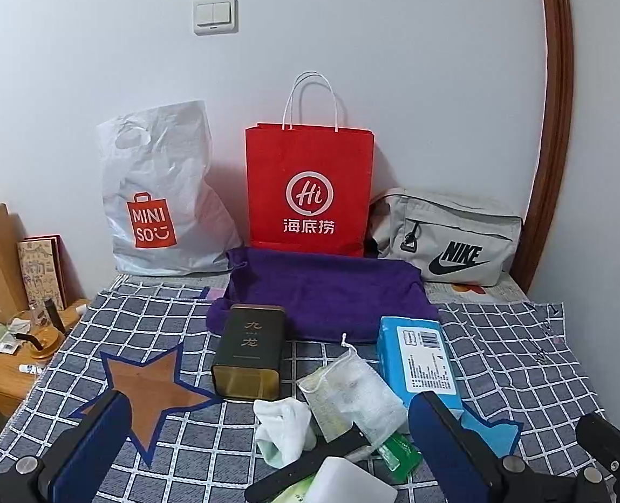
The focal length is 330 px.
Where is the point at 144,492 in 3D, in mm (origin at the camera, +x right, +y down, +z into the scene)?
(-163, 241, 238)

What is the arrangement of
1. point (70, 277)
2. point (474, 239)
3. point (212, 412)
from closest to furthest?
point (212, 412)
point (474, 239)
point (70, 277)

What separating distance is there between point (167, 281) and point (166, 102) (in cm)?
38.7

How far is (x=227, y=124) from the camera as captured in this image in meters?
0.649

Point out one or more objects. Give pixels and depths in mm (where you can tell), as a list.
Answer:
- Miniso plastic bag [159, 205]: 506 mm
- checked cloth [179, 485]: 254 mm
- white sock [283, 429]: 292 mm
- purple towel [322, 294]: 584 mm
- white mesh pouch [352, 394]
- green sachet [397, 455]: 286 mm

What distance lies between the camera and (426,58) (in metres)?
0.601

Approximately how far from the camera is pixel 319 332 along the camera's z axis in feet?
1.534

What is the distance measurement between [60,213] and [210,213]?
1.634 ft

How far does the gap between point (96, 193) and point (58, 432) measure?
1.963ft

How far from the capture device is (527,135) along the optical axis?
674 millimetres

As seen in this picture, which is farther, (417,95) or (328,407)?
(417,95)

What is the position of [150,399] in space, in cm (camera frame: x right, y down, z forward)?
(-19.7, 18.1, 34.8)

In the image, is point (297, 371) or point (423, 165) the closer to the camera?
point (297, 371)

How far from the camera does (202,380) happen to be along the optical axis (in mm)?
388

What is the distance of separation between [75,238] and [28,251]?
16.8 cm

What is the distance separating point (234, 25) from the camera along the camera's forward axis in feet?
1.807

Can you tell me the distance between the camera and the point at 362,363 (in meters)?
0.349

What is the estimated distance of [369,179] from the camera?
596mm
